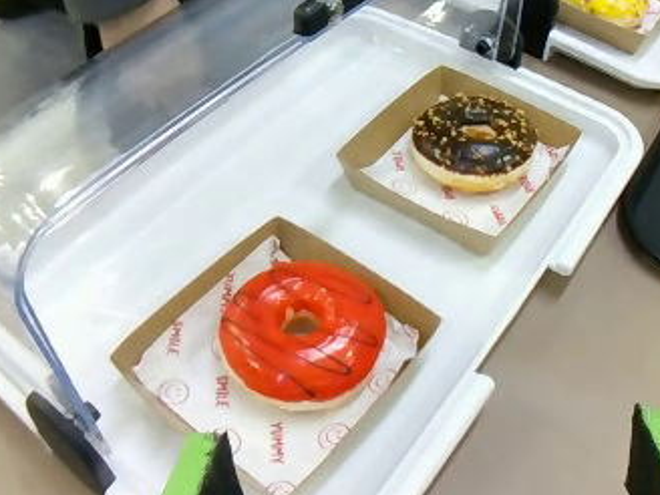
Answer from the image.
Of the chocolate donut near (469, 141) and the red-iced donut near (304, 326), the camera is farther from the chocolate donut.
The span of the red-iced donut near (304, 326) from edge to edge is 9.0 cm.
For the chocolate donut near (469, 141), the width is 9.0 cm.
